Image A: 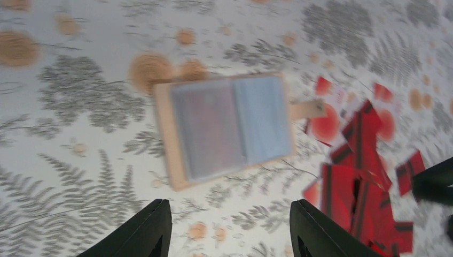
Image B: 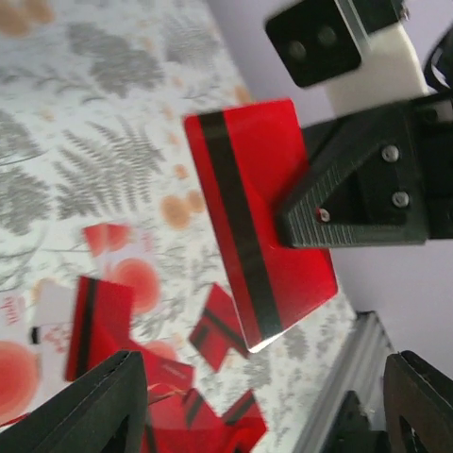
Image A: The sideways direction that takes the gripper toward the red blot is right.
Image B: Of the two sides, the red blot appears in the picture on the left.
